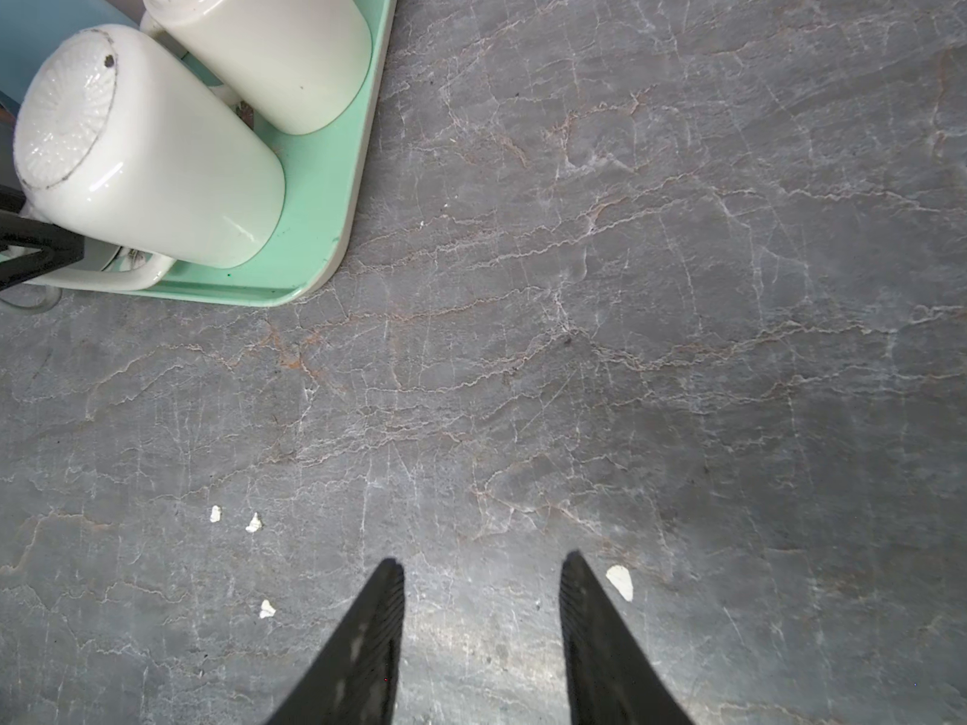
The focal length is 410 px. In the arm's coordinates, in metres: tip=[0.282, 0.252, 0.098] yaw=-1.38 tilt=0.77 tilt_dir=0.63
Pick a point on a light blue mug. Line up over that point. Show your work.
Light blue mug: at (0, 36)
Going straight down, the gripper lands at: (552, 519)
Gap right in the image ≈ -0.256 m
Gap up in the image ≈ 0.221 m
Image right, in the arm's axes = (cos(yaw), sin(yaw)) = (cos(-1.38), sin(-1.38)) = (0.190, -0.982)
Image up, in the arm's axes = (-sin(yaw), cos(yaw)) = (0.982, 0.190)
Move = gap right · image right + gap up · image up = -0.256 · (0.190, -0.982) + 0.221 · (0.982, 0.190) = (0.168, 0.293) m
New position = tip + move = (0.282, 0.252) + (0.168, 0.293) = (0.450, 0.545) m
Length of the move = √(0.168² + 0.293²) = 0.338 m
Lined up before moving (within 0.02 m)? 0.338 ≥ 0.02, so no
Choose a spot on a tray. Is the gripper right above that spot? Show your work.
Tray: at (294, 265)
Going straight down, the gripper lands at: (552, 519)
Gap right in the image ≈ -0.145 m
Gap up in the image ≈ 0.125 m
Image right, in the arm's axes = (cos(yaw), sin(yaw)) = (cos(-1.38), sin(-1.38)) = (0.190, -0.982)
Image up, in the arm's axes = (-sin(yaw), cos(yaw)) = (0.982, 0.190)
Move = gap right · image right + gap up · image up = -0.145 · (0.190, -0.982) + 0.125 · (0.982, 0.190) = (0.095, 0.166) m
New position = tip + move = (0.282, 0.252) + (0.095, 0.166) = (0.377, 0.418) m
Length of the move = √(0.095² + 0.166²) = 0.191 m
Lined up (within 0.02 m)? 0.191 ≥ 0.02, so no
